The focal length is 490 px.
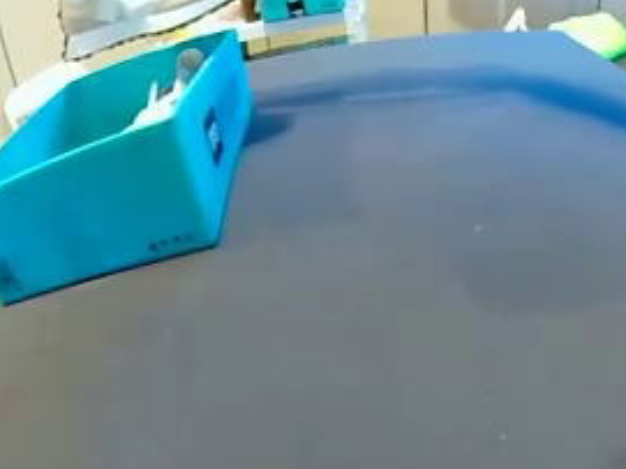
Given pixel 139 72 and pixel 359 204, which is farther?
pixel 139 72

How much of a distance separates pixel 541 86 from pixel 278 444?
64.5 centimetres

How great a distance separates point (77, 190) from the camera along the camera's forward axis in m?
0.43

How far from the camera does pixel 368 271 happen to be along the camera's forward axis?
0.40 m

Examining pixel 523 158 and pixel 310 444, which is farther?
pixel 523 158

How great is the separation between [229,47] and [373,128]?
233 mm

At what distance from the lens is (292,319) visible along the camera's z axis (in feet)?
1.24

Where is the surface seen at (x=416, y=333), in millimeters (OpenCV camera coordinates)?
(74, 71, 340)

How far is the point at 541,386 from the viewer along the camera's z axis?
0.914ft

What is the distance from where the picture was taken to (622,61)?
1.67 meters

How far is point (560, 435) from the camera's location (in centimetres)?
24.7

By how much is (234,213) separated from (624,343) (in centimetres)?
39.7

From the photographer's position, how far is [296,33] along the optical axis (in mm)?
2296

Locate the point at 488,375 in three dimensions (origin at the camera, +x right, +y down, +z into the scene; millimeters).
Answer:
(114, 92, 296)

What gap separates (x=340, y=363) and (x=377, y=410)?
48 mm

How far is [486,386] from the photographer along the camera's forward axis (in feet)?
0.95

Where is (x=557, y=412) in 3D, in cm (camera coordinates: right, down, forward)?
(14.9, 11.0, 26.1)

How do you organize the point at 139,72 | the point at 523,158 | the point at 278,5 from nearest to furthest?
the point at 523,158, the point at 139,72, the point at 278,5

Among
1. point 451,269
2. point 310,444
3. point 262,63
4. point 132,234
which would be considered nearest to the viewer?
point 310,444

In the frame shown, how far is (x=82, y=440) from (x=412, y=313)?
0.923ft

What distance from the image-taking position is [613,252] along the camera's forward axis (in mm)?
362

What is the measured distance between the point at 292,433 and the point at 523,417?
14.9cm

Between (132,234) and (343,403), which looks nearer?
(343,403)
